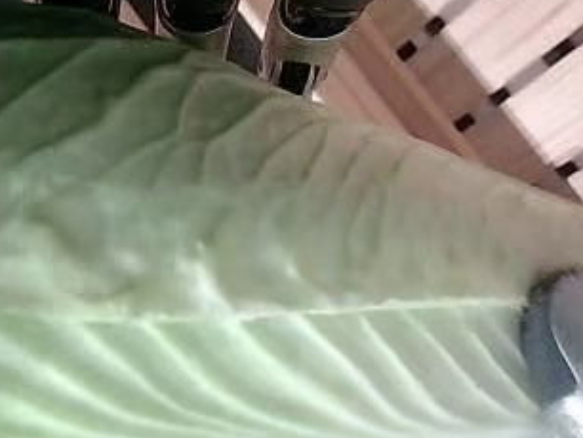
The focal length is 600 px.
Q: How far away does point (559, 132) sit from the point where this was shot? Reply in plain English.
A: Estimated at 55.1 cm.
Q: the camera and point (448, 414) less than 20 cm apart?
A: yes
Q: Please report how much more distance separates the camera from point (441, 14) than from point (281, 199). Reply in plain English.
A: It's 46.2 cm farther away.
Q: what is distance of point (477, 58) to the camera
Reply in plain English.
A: 57.0 cm.
